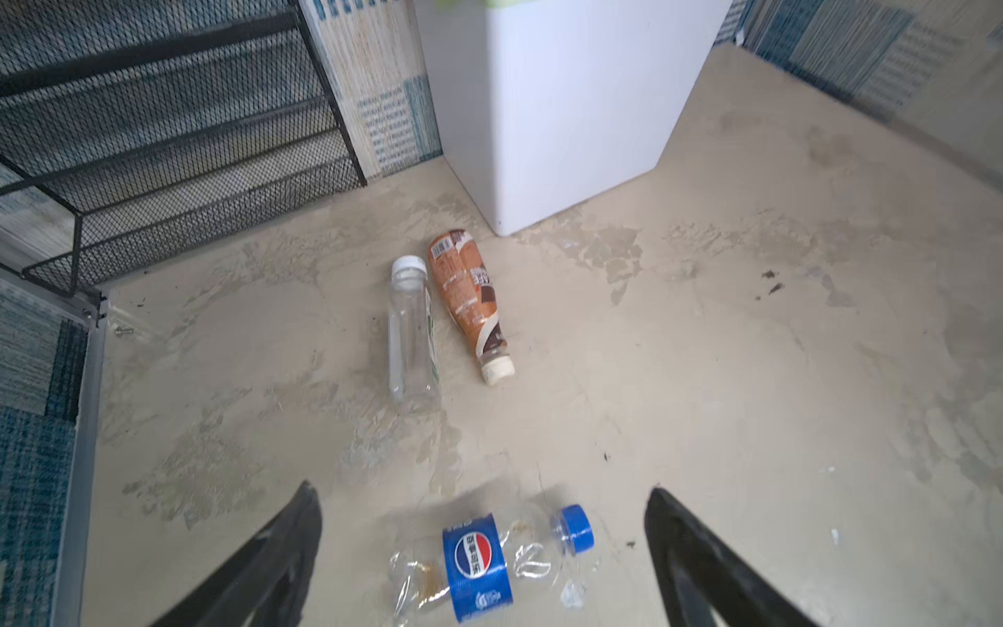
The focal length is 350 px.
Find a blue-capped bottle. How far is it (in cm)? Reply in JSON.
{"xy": [499, 558], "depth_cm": 24.8}
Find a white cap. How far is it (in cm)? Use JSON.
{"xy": [499, 369], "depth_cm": 34.3}
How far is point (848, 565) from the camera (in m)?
0.281
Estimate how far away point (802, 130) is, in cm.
53.9
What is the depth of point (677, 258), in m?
0.434
